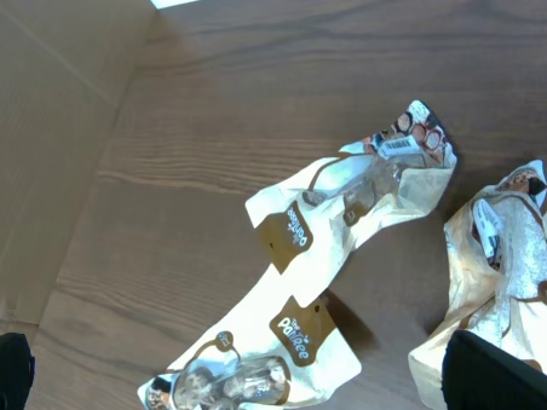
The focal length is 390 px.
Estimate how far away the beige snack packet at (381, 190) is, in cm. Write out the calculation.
Physical size: about 20.7 cm
Opposite edges: (269, 256), (451, 150)
Size in pixels = sqrt((451 - 269)^2 + (256 - 150)^2) = 211 px
Depth = focal length * physical size / size in pixels = 390 * 20.7 / 211 = 38.3 cm
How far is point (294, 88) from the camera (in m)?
0.53
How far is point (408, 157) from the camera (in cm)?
38.4
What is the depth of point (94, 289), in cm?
57.5
